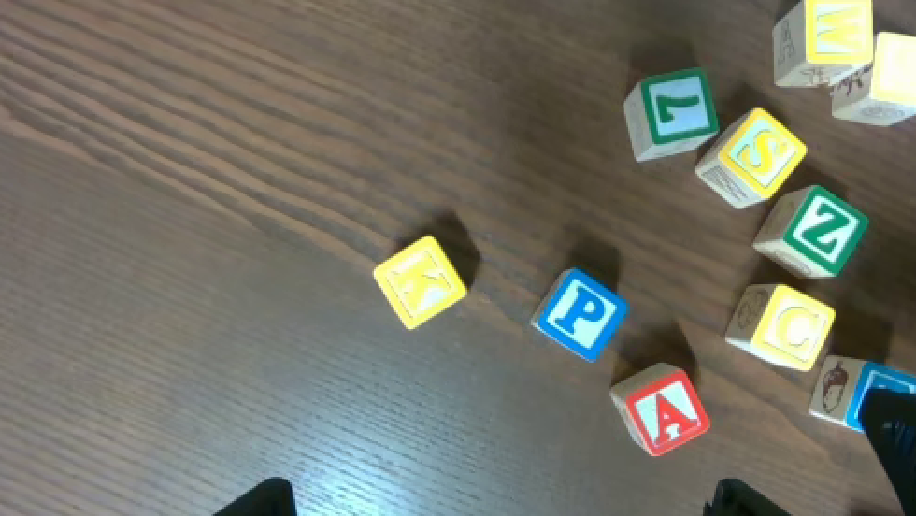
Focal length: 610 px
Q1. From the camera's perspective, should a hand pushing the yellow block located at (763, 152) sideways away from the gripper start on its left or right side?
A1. left

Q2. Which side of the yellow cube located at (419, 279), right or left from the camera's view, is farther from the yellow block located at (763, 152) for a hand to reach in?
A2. left

